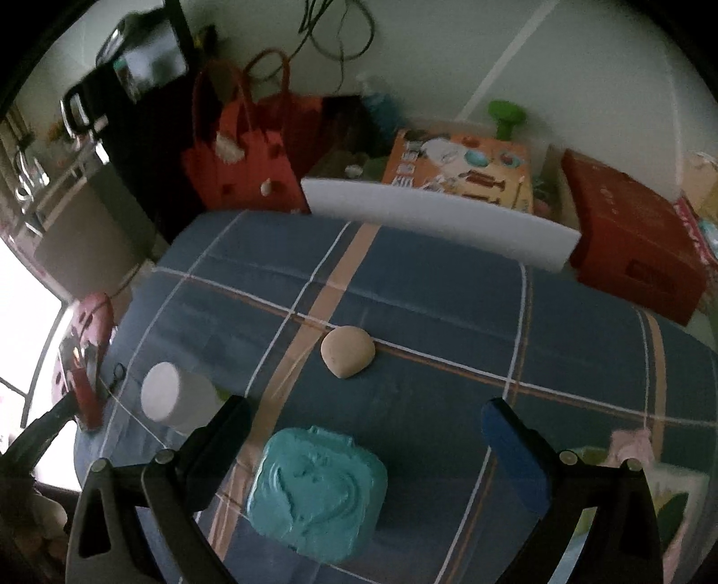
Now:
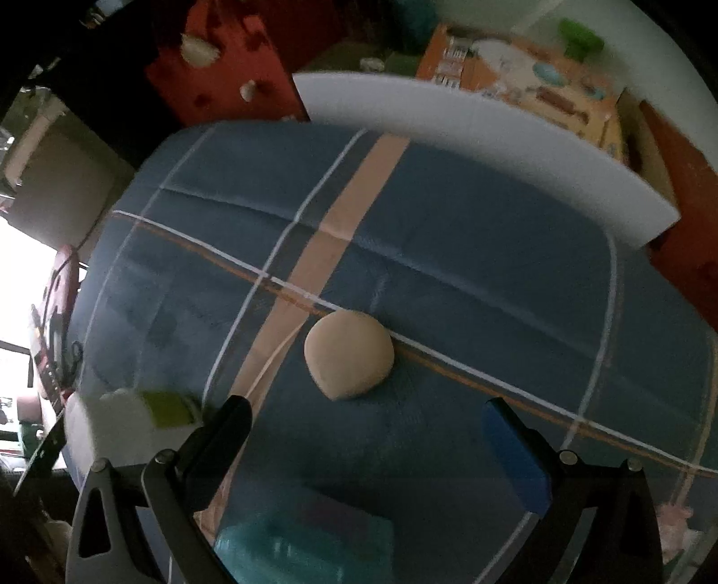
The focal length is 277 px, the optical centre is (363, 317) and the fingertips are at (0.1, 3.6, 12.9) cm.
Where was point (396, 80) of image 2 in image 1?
[370, 185]
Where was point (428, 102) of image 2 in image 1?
[391, 199]
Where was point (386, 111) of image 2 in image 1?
[363, 207]
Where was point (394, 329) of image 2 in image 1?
[374, 336]
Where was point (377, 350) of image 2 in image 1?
[365, 344]
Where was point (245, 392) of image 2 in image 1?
[279, 383]
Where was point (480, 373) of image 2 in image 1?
[431, 356]
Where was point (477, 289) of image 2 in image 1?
[424, 309]
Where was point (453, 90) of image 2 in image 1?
[408, 188]
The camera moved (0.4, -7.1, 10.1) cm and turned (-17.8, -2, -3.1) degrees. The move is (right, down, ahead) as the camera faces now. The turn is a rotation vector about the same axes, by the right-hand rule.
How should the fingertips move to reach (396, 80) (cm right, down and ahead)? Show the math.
In image 1: (370, 185)
Lens distortion: too large to triangulate
Depth ≈ 16.9 cm
Right of the camera ≈ 2.8 cm
Down from the camera ≈ -20.0 cm
From the fingertips = (right, down, depth) - fingertips = (2.8, -20.0, 16.9) - (0.1, 3.6, 12.9) = (2.7, -23.6, 4.0) cm
If I closed now, would that point be between the fingertips? no
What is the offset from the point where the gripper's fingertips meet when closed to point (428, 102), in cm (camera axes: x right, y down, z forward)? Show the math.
In image 1: (391, 199)
Lens distortion: too large to triangulate
Depth ≈ 17.7 cm
Right of the camera ≈ 5.5 cm
Down from the camera ≈ -18.1 cm
From the fingertips = (right, down, depth) - fingertips = (5.5, -18.1, 17.7) - (0.1, 3.6, 12.9) = (5.4, -21.7, 4.8) cm
If I closed now, would that point be between the fingertips? no
